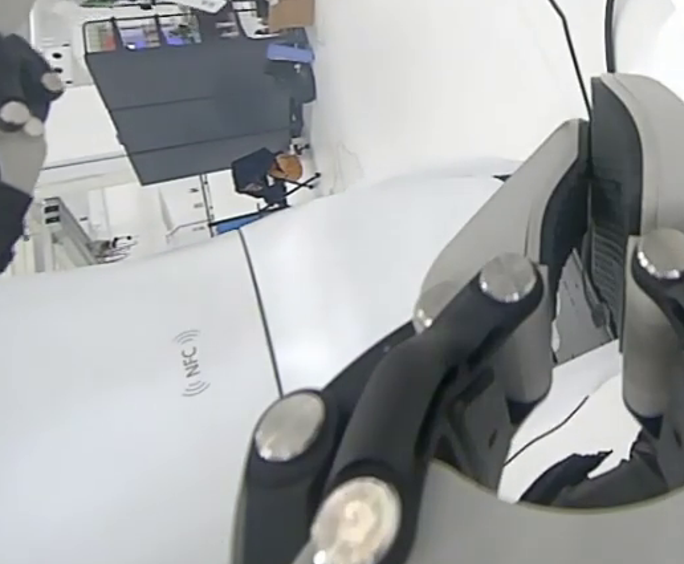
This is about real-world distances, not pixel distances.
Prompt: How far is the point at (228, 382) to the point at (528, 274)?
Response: I get 14.0 in.

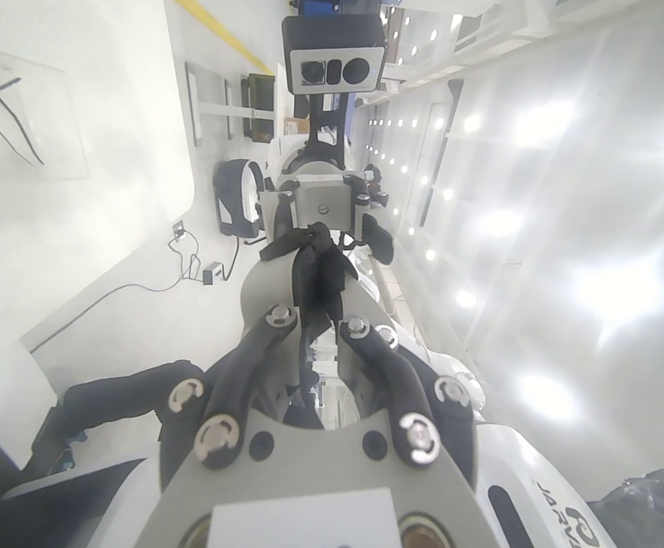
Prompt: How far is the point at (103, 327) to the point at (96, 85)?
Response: I get 50.0 in.

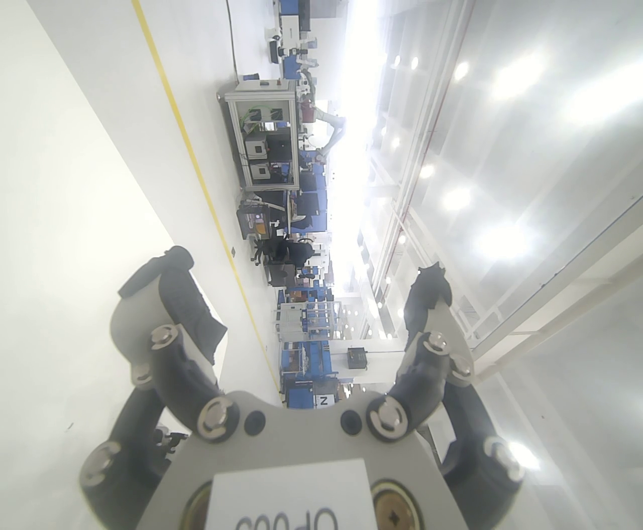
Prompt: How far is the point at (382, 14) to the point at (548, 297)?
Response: I get 290.8 in.

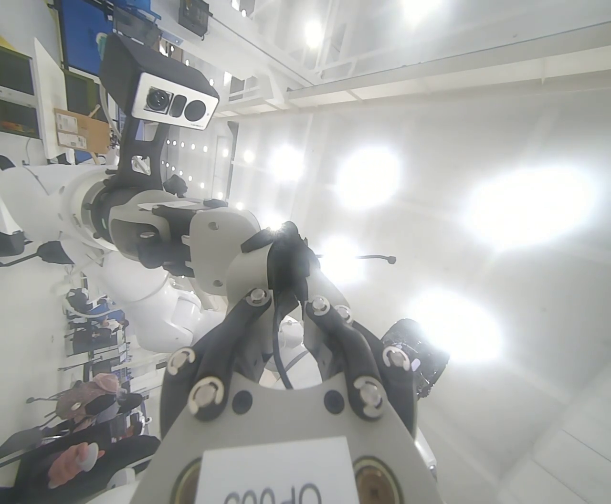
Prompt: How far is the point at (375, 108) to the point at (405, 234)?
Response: I get 95.7 in.

